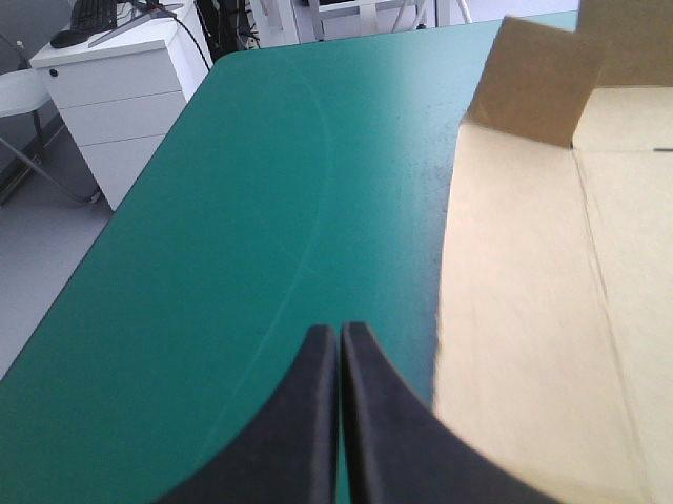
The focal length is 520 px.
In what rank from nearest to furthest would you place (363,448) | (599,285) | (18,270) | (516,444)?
(363,448)
(516,444)
(599,285)
(18,270)

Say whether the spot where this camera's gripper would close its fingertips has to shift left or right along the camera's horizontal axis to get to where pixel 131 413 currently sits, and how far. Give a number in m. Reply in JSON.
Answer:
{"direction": "left", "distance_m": 0.123}

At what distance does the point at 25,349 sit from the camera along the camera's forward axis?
37.3 cm

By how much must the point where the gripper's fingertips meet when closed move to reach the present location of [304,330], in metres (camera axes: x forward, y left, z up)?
(0.223, 0.020, -0.037)

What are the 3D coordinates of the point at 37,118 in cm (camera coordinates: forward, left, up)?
(240.4, 135.0, 49.6)

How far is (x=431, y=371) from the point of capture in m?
0.304

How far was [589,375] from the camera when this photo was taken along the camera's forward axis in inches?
11.29

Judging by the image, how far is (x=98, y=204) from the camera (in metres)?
2.062

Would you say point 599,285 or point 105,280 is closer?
point 599,285

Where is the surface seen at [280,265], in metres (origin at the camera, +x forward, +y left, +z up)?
(0.394, 0.040, -0.030)

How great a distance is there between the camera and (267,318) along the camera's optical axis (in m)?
0.355

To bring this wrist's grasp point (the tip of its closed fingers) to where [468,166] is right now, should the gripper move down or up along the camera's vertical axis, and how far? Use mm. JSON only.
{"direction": "up", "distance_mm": 82}

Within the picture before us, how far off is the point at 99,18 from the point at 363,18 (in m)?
1.429

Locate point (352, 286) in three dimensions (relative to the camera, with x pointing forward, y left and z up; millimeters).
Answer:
(366, -14, -42)

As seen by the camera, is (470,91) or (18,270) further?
(18,270)

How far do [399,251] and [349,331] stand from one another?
0.906 ft

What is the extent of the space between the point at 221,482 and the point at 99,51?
5.522ft

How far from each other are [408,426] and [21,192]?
2.533m

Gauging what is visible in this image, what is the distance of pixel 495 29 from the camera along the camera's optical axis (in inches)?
26.04

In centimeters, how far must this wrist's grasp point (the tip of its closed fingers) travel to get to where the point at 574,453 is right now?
19.7

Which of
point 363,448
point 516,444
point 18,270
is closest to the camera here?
point 363,448

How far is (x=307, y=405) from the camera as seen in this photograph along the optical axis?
0.083 meters

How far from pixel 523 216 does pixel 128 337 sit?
0.977ft

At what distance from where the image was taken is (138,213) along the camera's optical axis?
0.477 m

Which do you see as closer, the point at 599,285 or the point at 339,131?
the point at 599,285

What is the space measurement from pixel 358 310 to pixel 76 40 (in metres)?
1.577

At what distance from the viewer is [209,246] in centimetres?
42.6
